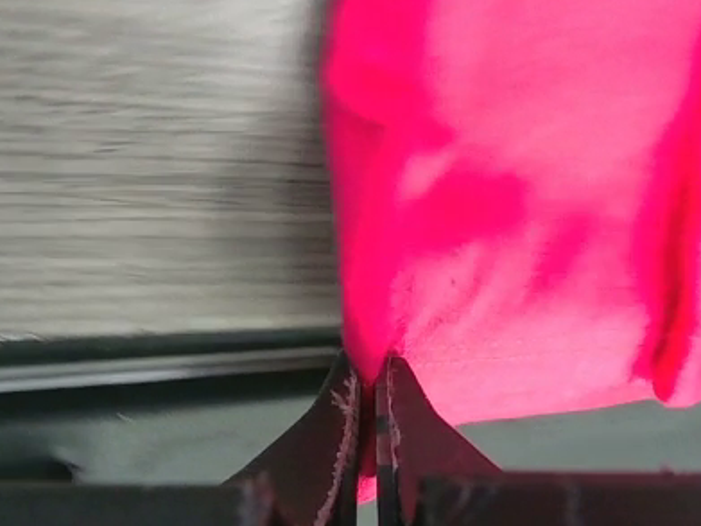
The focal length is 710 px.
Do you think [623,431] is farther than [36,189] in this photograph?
Yes

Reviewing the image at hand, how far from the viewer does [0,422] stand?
0.15 meters

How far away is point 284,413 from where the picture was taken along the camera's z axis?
7.17 inches

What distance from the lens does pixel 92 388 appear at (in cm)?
15.9

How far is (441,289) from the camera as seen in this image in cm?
16.9

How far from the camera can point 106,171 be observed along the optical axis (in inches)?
5.41

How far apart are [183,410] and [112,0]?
9.3 cm

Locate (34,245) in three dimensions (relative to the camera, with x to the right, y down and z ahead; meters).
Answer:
(-0.061, -0.003, 0.139)

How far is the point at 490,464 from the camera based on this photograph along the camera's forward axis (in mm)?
89

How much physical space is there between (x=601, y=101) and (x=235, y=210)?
3.57 inches

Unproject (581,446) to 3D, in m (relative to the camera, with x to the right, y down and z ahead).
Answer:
(0.080, 0.063, 0.236)

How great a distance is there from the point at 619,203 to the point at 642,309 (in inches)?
1.38

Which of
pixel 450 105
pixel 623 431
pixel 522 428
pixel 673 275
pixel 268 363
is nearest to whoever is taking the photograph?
pixel 450 105

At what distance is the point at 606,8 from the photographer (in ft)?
0.51

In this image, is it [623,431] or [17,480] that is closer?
[17,480]

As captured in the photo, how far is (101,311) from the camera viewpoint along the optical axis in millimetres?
151

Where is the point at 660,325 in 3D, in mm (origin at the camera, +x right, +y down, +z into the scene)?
(92, 18, 202)

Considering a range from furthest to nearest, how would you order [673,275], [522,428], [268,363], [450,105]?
[522,428] → [673,275] → [268,363] → [450,105]

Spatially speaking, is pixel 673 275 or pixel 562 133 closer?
pixel 562 133

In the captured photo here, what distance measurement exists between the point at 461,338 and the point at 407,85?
65 mm

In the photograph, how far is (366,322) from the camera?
0.503 feet

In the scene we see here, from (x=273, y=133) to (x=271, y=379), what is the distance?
0.06 metres
